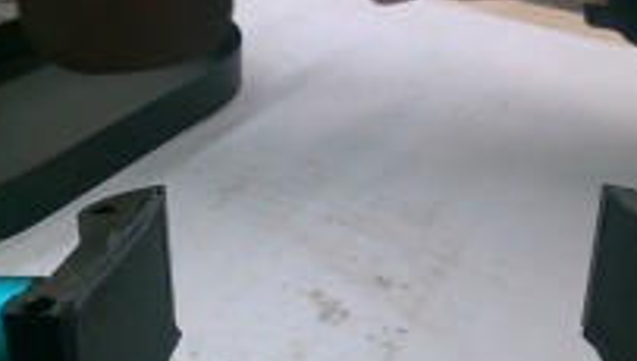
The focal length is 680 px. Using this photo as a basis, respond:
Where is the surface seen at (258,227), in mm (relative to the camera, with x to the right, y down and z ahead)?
(-29, 24, 338)

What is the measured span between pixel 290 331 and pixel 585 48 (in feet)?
1.328

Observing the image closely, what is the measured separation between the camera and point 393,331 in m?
0.282

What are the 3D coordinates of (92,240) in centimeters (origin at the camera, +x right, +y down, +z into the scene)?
(-2.9, 0.8, 8.7)

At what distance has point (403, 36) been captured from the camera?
1.854 ft

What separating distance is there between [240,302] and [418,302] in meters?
0.078

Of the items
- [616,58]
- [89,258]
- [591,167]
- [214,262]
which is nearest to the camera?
[89,258]

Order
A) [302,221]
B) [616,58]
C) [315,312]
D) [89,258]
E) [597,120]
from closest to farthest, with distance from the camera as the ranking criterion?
[89,258], [315,312], [302,221], [597,120], [616,58]

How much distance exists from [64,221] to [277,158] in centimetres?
12.3

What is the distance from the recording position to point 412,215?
1.159ft

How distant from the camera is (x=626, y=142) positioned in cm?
43.2

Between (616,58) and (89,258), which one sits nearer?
(89,258)

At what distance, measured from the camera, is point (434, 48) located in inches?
21.54

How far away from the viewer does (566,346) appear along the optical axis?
280 mm

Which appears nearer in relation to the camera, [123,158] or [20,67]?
[123,158]

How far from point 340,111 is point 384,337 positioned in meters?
0.200

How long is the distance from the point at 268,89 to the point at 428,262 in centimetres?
19.7

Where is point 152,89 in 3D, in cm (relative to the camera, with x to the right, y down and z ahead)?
(-11.1, -6.0, 45.9)

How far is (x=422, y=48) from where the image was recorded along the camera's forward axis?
1.790 ft

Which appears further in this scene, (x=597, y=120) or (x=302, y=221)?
(x=597, y=120)

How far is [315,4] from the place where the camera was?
0.617 meters

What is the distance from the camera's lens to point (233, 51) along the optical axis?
44.6 centimetres

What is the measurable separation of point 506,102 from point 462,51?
0.284ft
